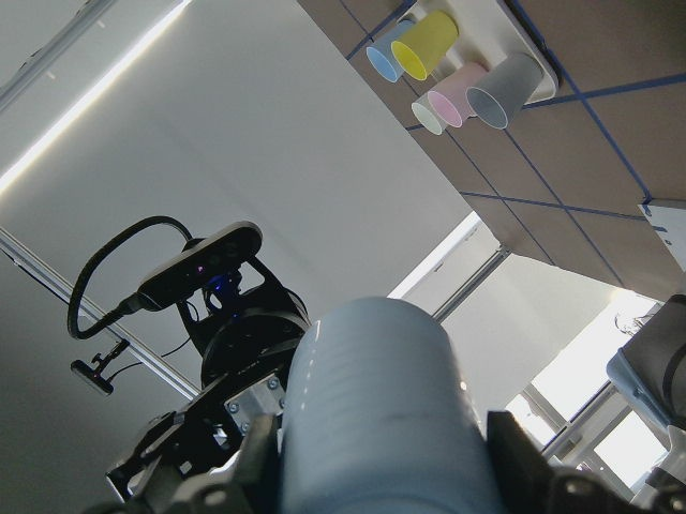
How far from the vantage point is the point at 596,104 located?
2.134 feet

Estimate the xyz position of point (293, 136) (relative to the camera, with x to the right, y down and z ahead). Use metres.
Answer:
(-0.243, -0.563, 2.324)

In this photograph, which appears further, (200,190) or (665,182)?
(200,190)

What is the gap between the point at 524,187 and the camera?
40.87 inches

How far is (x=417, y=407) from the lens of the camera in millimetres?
122

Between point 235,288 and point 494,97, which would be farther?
point 494,97

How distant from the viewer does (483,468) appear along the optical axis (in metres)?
0.118

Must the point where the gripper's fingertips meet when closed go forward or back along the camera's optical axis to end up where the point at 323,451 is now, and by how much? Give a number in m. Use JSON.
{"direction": "back", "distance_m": 0.044}

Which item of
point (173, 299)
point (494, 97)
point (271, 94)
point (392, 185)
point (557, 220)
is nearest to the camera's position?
point (173, 299)

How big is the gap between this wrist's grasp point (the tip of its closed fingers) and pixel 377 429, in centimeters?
4.8

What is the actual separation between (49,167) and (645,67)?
2.277 meters

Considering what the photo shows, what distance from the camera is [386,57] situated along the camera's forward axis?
0.844 meters

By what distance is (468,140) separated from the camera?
106.8 centimetres

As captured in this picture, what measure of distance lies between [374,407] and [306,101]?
2314 mm

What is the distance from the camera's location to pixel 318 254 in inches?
97.48

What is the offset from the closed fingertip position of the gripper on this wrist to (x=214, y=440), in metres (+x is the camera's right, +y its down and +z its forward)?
(-0.081, 0.041, 0.106)

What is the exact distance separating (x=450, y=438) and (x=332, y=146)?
91.64 inches

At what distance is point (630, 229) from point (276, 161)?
1751mm

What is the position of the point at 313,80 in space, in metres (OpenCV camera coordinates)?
(-0.146, -0.810, 2.288)

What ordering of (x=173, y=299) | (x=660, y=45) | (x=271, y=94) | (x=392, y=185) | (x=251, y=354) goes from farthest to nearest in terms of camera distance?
(x=392, y=185), (x=271, y=94), (x=660, y=45), (x=173, y=299), (x=251, y=354)

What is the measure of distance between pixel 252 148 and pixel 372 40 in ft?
4.374

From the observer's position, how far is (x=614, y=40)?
21.32 inches

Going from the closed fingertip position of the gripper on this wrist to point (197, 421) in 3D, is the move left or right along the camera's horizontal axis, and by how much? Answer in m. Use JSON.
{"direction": "left", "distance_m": 0.090}

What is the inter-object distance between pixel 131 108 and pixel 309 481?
2350mm

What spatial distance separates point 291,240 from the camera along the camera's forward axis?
2432 millimetres

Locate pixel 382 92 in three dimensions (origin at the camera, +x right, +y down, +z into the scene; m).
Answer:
(0.093, -0.415, 1.257)
